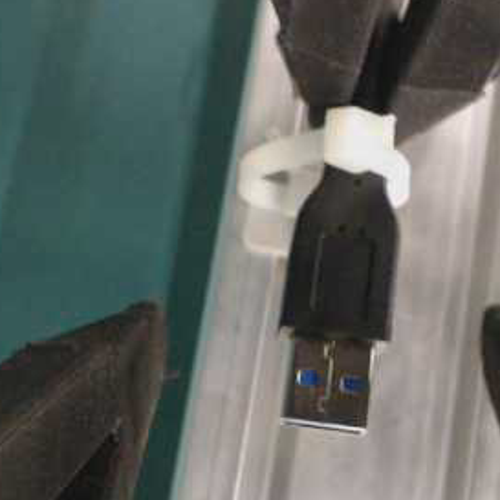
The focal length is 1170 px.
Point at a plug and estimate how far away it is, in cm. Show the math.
Pixel: (339, 273)
Endpoints: (321, 426), (355, 174)
Size in pixels = sqrt((355 - 321)**2 + (426 - 174)**2) = 254 px
Real size ~ 3.5 cm
Distance from the camera = focal length * real size / size in pixels = 1170 * 3.5 / 254 = 16.1 cm
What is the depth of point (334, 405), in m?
0.155
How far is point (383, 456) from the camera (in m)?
0.206
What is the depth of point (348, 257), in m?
0.157
